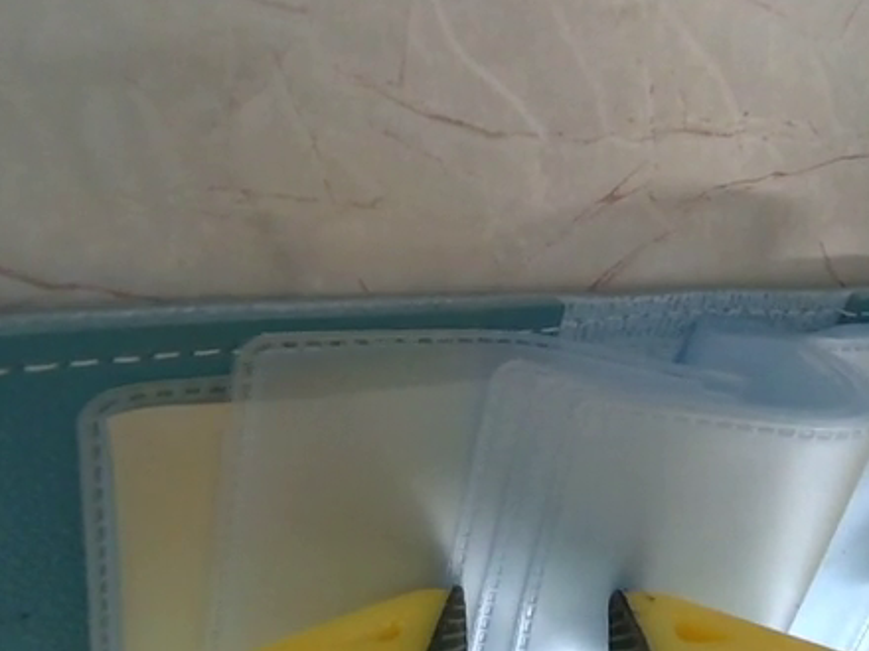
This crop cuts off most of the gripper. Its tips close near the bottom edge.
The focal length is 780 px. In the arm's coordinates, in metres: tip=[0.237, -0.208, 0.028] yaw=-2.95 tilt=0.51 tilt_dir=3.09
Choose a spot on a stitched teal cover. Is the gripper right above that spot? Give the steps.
Stitched teal cover: at (2, 385)
Going straight down, the gripper lands at: (537, 626)
Error right in the image ~ -0.042 m
Error up in the image ~ 0.044 m
Image right, in the arm's axes = (cos(yaw), sin(yaw)) = (cos(-2.95), sin(-2.95)) = (-0.982, -0.190)
Image up, in the arm's axes = (-sin(yaw), cos(yaw)) = (0.190, -0.982)
Move = error right * image right + error up * image up = -0.042 * (-0.982, -0.190) + 0.044 * (0.190, -0.982) = (0.050, -0.035) m
Goal = tip + move = (0.237, -0.208) + (0.050, -0.035) = (0.287, -0.243) m
Distance to move = sqrt(0.050**2 + (-0.035)**2) = 0.061 m
Lined up (within 0.02 m)? 0.061 >= 0.02, so no
